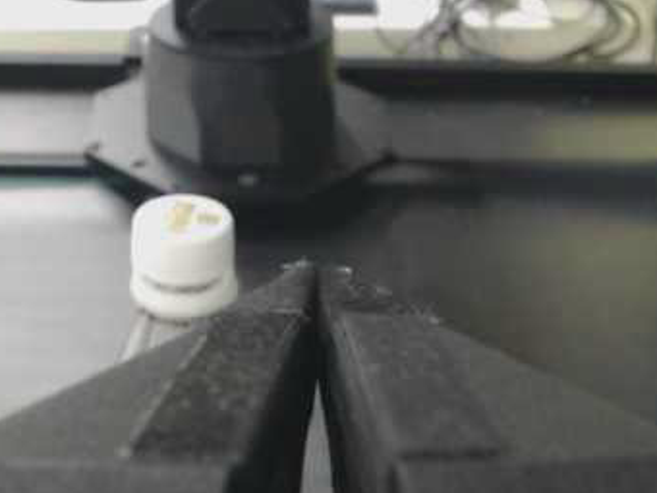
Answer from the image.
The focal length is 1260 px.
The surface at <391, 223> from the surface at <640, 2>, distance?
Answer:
Approximately 55.3 centimetres
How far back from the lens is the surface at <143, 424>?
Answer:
Approximately 9.5 centimetres
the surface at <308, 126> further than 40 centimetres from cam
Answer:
Yes
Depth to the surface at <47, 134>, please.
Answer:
Approximately 88.7 centimetres
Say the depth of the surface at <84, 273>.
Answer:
Approximately 72.2 centimetres
